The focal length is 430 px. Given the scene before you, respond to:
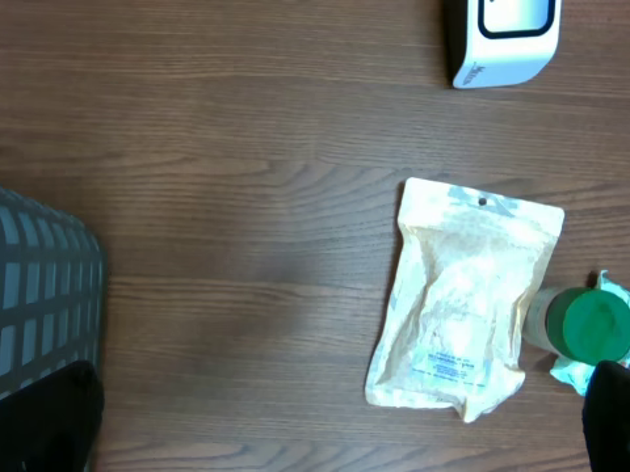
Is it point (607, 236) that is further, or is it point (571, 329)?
point (607, 236)

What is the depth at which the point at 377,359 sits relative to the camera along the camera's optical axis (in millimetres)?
425

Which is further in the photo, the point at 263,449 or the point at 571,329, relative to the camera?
the point at 263,449

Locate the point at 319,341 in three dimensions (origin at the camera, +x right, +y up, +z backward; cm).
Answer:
(0.5, -10.6, -42.8)

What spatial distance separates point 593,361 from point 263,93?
393mm

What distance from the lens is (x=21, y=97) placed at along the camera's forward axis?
42.2 centimetres

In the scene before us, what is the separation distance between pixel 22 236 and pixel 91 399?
0.664 feet

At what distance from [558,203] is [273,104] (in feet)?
1.04

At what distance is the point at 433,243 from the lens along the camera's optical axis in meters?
0.42

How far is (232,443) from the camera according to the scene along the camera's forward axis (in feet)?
1.38

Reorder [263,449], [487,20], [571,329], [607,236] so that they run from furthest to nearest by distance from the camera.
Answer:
[607,236], [263,449], [487,20], [571,329]

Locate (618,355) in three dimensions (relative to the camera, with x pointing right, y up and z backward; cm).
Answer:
(26.0, -10.3, -35.9)

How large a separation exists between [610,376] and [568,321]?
318mm

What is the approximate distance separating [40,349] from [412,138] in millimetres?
369

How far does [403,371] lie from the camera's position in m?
0.41

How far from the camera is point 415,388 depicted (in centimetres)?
41.2

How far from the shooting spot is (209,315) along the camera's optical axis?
423mm

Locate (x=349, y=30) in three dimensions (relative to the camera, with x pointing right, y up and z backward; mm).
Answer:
(36, 214, -444)

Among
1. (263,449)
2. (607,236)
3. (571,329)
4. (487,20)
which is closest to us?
(571,329)

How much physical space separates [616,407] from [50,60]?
0.52 metres

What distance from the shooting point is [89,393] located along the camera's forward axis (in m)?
0.09

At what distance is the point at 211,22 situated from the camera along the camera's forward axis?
0.44m

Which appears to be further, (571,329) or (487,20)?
(487,20)
